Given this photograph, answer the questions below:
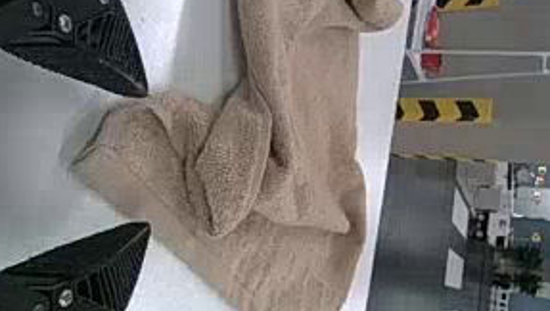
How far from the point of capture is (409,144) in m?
2.637

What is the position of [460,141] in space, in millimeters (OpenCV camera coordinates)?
(1082, -84, 2360)

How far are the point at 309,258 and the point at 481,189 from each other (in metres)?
8.396

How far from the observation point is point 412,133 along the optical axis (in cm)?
240.9

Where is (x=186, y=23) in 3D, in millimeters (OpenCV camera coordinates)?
(-54, -81, 259)

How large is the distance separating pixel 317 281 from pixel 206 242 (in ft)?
0.502

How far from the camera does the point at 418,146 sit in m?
2.626

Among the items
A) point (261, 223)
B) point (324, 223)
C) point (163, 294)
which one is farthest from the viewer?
point (324, 223)

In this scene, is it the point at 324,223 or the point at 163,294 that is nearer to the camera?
the point at 163,294

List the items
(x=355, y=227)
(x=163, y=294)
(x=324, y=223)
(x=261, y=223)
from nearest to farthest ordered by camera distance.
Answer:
(x=163, y=294), (x=261, y=223), (x=324, y=223), (x=355, y=227)

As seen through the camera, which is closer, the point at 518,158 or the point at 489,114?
the point at 489,114

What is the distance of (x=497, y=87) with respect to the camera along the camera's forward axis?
1.983 metres

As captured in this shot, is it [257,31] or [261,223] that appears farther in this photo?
[261,223]

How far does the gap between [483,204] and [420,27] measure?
708.7cm

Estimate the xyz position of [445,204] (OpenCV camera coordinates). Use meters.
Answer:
(2.387, 0.684, 5.684)

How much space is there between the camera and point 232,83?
0.960 feet

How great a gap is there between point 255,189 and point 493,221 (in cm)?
988.2

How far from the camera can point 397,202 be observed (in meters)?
3.625

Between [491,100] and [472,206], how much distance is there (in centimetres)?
674.9

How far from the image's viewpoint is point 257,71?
0.268 m

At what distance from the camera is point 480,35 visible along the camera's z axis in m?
2.111

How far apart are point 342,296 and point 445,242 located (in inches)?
238.06

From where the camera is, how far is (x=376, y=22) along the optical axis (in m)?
0.390
